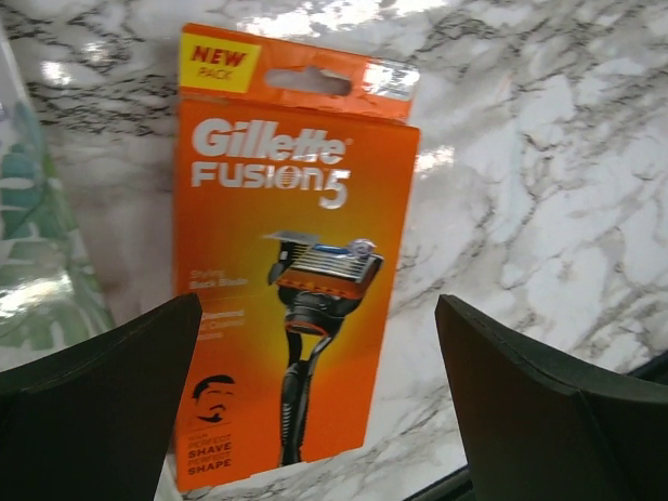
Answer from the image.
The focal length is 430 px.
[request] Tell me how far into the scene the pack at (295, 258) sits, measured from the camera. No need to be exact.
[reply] ~18 cm
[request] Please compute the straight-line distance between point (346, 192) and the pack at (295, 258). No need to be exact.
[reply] ~4 cm
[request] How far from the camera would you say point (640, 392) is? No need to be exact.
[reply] ~7 cm
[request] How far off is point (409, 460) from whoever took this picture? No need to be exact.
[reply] ~30 cm
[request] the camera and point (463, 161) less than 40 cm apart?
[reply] yes
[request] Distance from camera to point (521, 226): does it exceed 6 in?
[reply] yes
